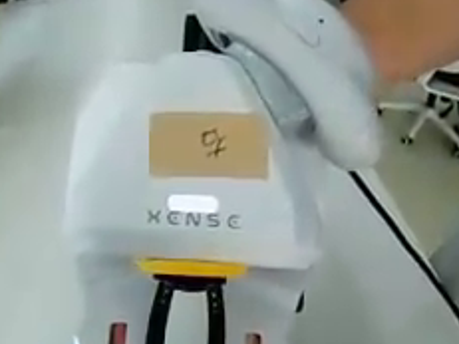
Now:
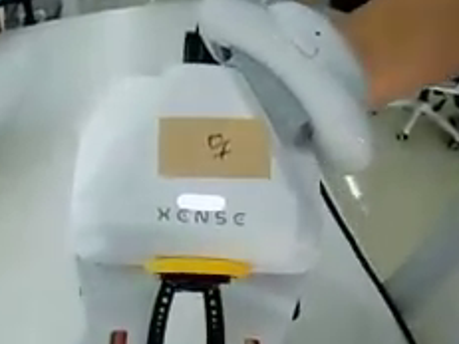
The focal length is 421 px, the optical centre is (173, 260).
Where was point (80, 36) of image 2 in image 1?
[90, 10]
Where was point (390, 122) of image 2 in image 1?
[395, 124]
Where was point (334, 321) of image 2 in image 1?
[385, 288]
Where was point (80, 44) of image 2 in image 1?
[90, 17]
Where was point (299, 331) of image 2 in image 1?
[350, 296]
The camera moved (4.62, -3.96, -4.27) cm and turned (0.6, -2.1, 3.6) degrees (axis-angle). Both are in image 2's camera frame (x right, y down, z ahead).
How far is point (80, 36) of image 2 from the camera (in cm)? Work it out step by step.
Same point in image 1: (90, 10)
Lens distortion: too large to triangulate
Depth ≈ 112.7 cm
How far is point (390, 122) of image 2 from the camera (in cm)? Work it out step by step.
Same point in image 1: (395, 124)
Lens distortion: too large to triangulate
Depth ≈ 206.1 cm
